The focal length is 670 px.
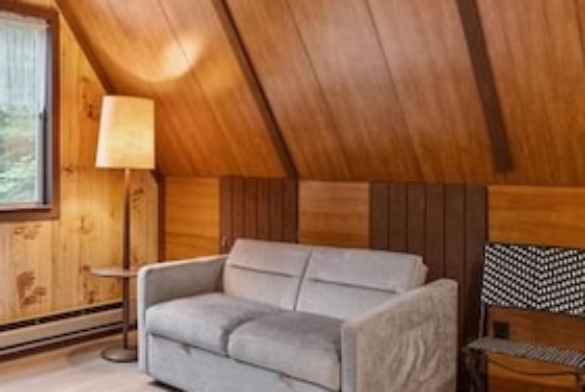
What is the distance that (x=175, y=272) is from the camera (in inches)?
147

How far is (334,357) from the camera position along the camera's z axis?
9.23ft

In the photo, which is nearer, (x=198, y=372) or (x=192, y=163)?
(x=198, y=372)

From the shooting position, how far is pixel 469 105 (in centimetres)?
312

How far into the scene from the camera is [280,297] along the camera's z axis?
3.69m

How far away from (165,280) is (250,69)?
4.08 ft

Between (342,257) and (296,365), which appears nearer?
(296,365)

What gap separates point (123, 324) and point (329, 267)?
1418mm

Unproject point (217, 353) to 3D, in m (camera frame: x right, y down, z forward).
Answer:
(-0.37, 0.75, 3.21)

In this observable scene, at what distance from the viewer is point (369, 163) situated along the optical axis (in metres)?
3.73

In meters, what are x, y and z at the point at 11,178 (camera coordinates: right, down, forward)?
(-1.73, -0.11, 3.91)

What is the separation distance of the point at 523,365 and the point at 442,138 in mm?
1130

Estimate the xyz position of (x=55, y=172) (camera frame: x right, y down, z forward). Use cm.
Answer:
(-151, -15, 407)

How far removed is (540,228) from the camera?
3361 mm

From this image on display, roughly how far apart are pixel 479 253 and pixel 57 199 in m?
2.49

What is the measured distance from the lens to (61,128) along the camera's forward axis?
162 inches

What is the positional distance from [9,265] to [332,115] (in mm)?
2085

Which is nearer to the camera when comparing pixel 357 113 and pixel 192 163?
pixel 357 113

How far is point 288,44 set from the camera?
3.32 metres

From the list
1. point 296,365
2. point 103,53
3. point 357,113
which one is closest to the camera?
point 296,365

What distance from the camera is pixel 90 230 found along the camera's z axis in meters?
4.34

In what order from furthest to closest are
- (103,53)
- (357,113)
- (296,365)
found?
(103,53), (357,113), (296,365)

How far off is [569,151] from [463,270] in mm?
797
